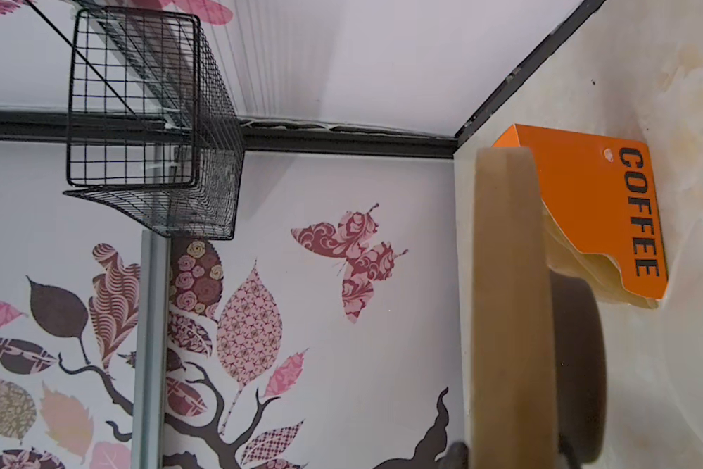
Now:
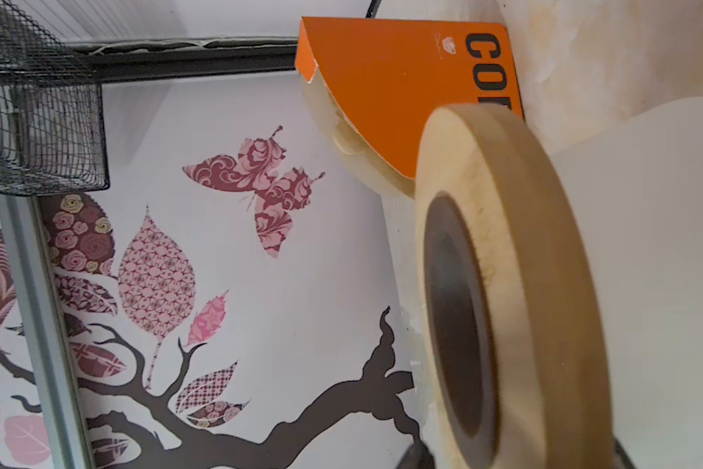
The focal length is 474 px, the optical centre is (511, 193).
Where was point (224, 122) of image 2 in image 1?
[332, 194]
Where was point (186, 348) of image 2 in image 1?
[261, 400]
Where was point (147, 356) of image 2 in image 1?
[227, 402]
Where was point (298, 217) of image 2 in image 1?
[379, 288]
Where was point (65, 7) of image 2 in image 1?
[242, 88]
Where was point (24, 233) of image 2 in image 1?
[156, 269]
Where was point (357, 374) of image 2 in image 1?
[409, 453]
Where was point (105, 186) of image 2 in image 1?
[230, 237]
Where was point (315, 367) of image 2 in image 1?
[370, 440]
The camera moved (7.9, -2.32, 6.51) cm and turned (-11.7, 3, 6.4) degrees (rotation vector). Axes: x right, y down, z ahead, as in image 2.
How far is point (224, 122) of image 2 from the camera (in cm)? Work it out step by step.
In image 1: (332, 194)
Lens distortion: small
With the camera's turn undone = (332, 194) rotated by (11.7, -3, -6.4) degrees = (296, 117)
Parallax in x = 296 - 224 = 72 px
Pixels from centre = 296 - 511 = -215 px
Depth = (focal length * move right - pixels from centre * move ahead) / parallax = (474 * 7.9 - (-215) * 6.51) / 72 = (3744.6 - (-1399.65)) / 72 = 5144.25 / 72 = 71.4 cm
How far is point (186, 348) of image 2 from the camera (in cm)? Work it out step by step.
In image 1: (261, 400)
Lens distortion: small, but non-square pixels can throw off triangulation
Depth ≈ 68.1 cm
